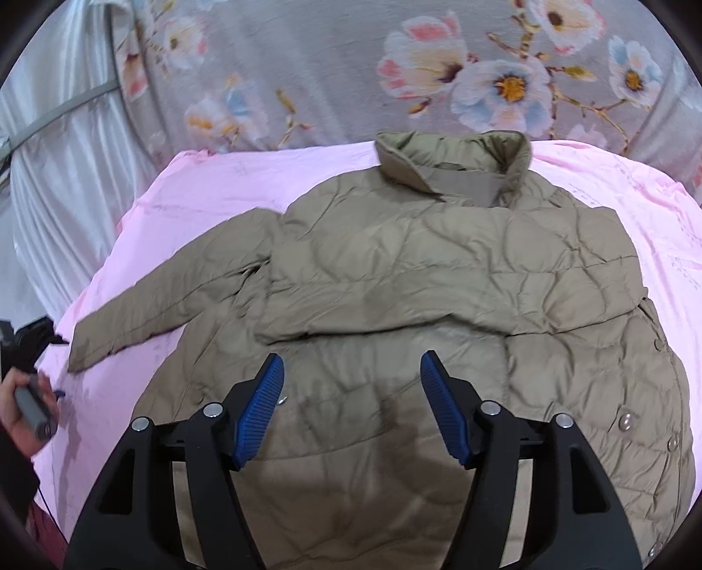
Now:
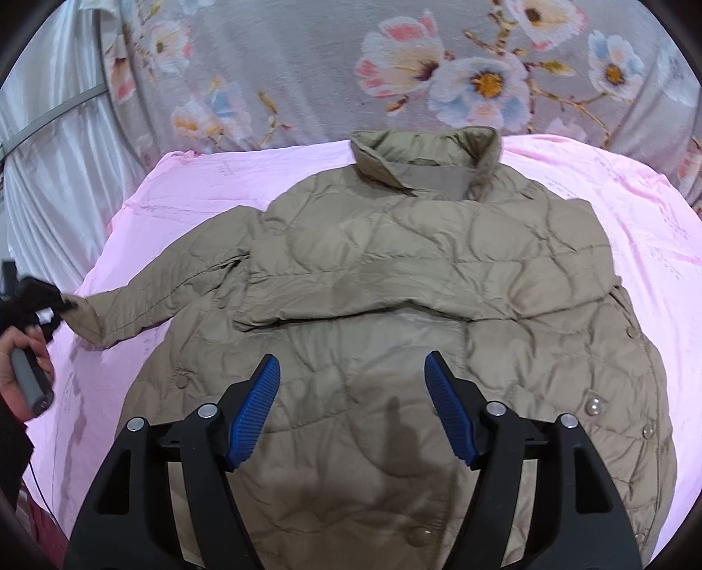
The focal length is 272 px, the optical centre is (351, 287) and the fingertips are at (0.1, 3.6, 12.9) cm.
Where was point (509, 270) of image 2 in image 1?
[543, 281]
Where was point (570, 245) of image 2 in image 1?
[600, 256]
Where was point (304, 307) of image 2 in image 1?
[334, 320]
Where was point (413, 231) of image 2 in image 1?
[447, 239]
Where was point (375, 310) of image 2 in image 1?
[413, 325]
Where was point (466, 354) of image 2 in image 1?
[508, 371]
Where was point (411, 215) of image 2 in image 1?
[443, 222]
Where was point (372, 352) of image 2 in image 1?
[411, 370]
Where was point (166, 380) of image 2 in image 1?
[179, 394]
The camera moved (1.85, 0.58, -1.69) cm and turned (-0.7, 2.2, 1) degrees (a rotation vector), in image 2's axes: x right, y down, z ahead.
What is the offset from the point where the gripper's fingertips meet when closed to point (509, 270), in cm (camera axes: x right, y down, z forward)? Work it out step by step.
Match in image 1: (543, 281)
Lens distortion: too large to triangulate
Depth ~ 22.5 cm
Right of the camera ~ 14.9 cm
Down from the camera ~ -1.6 cm
From the fingertips = (right, down, depth) - fingertips = (14.9, -1.6, 22.5) - (0.1, 3.6, 12.9) = (14.8, -5.2, 9.6) cm
Between the fingers? no
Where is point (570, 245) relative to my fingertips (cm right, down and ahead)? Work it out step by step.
Match in image 1: (600, 256)
Lens distortion: too large to triangulate
Depth ~ 21.9 cm
Right of the camera ~ 23.7 cm
Down from the camera ~ -4.5 cm
From the fingertips = (right, down, depth) - fingertips = (23.7, -4.5, 21.9) - (0.1, 3.6, 12.9) = (23.6, -8.1, 9.0) cm
Between the fingers? no
